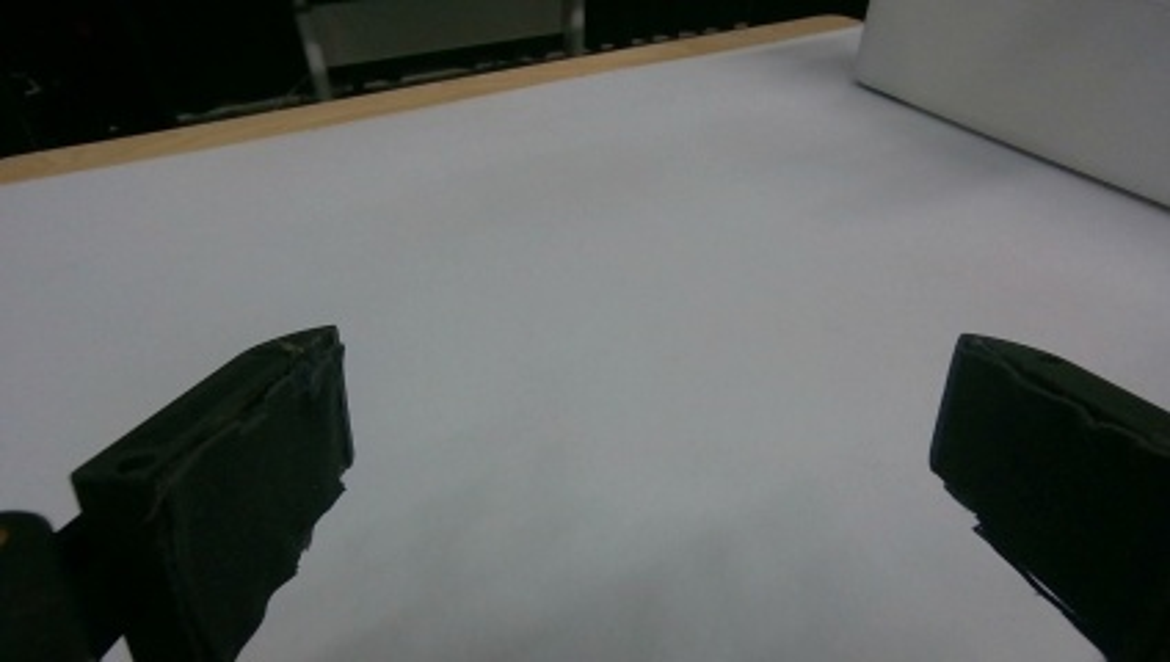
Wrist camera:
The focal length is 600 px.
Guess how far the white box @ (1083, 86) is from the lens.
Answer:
Measured from the camera, the white box @ (1083, 86) is 0.332 m away.
